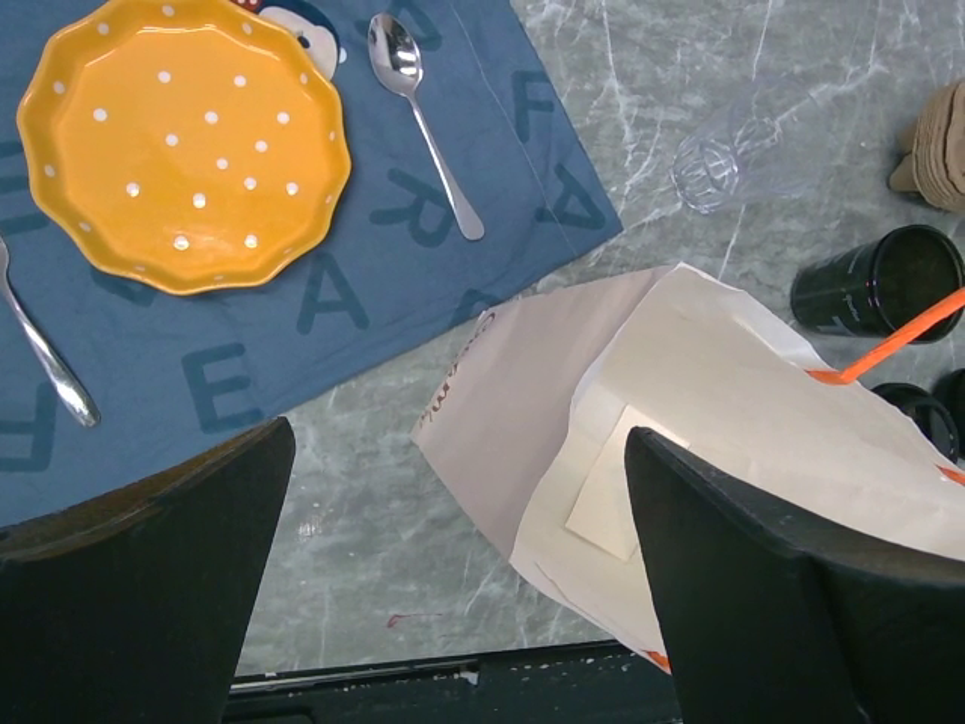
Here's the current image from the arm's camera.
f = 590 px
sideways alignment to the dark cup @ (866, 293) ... right: 28.8 cm
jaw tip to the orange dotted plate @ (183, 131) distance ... 35.3 cm
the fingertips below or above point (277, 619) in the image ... above
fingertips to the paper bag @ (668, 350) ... 8.2 cm
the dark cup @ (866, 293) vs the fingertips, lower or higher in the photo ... higher
